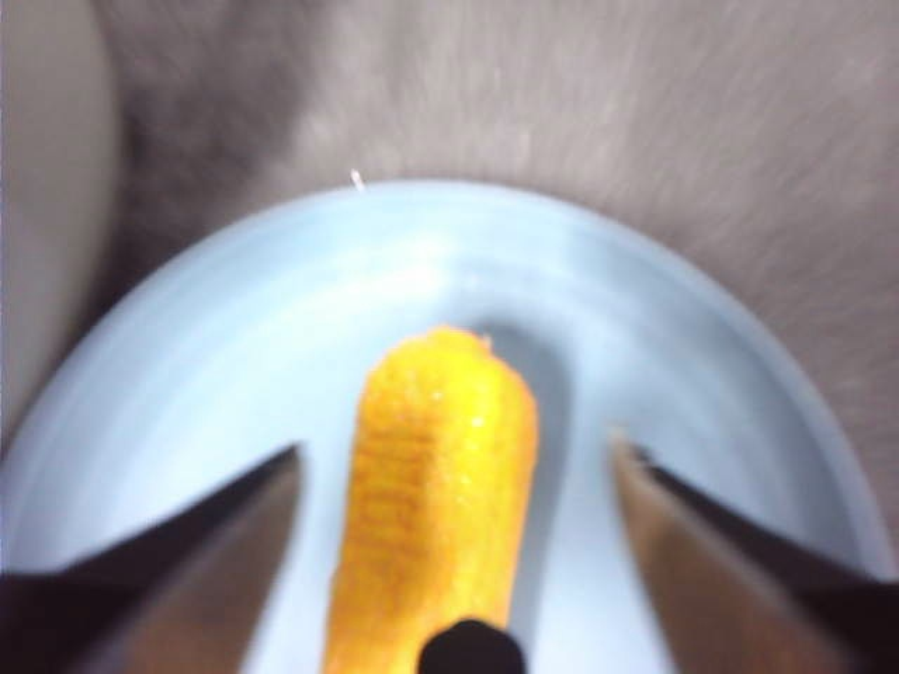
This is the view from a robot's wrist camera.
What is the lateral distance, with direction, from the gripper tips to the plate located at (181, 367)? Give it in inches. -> Should be 2.8 inches to the left.
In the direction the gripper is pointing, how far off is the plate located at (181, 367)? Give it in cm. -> 3.6 centimeters more.
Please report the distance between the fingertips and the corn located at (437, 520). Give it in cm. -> Estimated at 1.5 centimeters.
